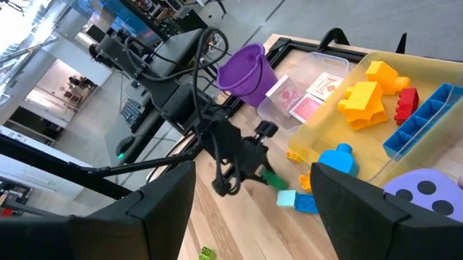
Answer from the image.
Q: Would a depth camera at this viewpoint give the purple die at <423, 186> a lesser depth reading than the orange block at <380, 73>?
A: Yes.
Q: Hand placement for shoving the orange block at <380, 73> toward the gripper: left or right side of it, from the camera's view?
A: Right.
